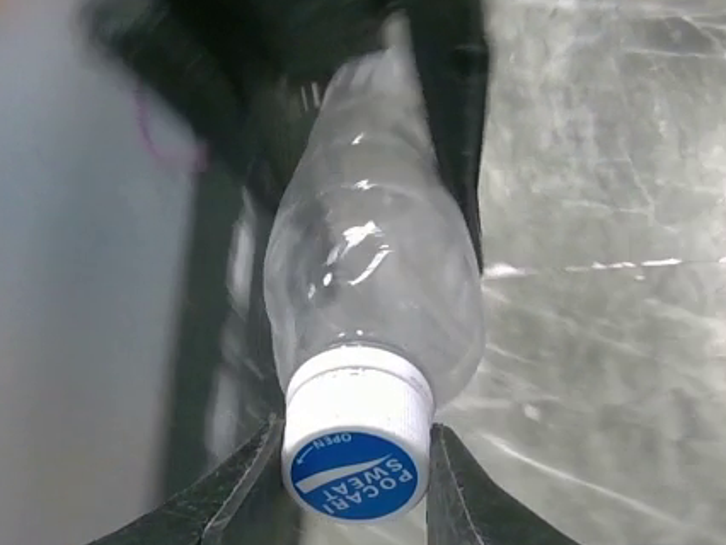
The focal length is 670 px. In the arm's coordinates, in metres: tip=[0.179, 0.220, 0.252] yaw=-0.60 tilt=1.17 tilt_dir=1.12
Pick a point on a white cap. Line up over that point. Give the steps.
White cap: pixel (358, 401)
Where the gripper would land: (356, 442)
Offset right in the image ≈ 0.009 m
Offset up in the image ≈ 0.005 m
Image right, in the arm's axes = (cos(yaw), sin(yaw)) = (cos(-0.60), sin(-0.60)) = (0.825, -0.565)
Image up, in the arm's axes = (-sin(yaw), cos(yaw)) = (0.565, 0.825)
Move = offset right × image right + offset up × image up = 0.009 × (0.825, -0.565) + 0.005 × (0.565, 0.825) = (0.010, -0.001) m
Goal = tip + move = (0.179, 0.220) + (0.010, -0.001) = (0.189, 0.219) m
Length of the move = √(0.010² + (-0.001)²) = 0.010 m
Lined up before moving (within 0.02 m)? 0.010 < 0.02, so yes
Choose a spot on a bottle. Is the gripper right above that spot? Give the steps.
Bottle: pixel (374, 286)
Where the gripper would land: (356, 442)
Offset right in the image ≈ 0.006 m
Offset up in the image ≈ 0.033 m
Image right, in the arm's axes = (cos(yaw), sin(yaw)) = (cos(-0.60), sin(-0.60)) = (0.825, -0.565)
Image up, in the arm's axes = (-sin(yaw), cos(yaw)) = (0.565, 0.825)
Move = offset right × image right + offset up × image up = 0.006 × (0.825, -0.565) + 0.033 × (0.565, 0.825) = (0.024, 0.024) m
Goal = tip + move = (0.179, 0.220) + (0.024, 0.024) = (0.203, 0.244) m
Length of the move = √(0.024² + 0.024²) = 0.034 m
Lined up (within 0.02 m)? 0.034 ≥ 0.02, so no
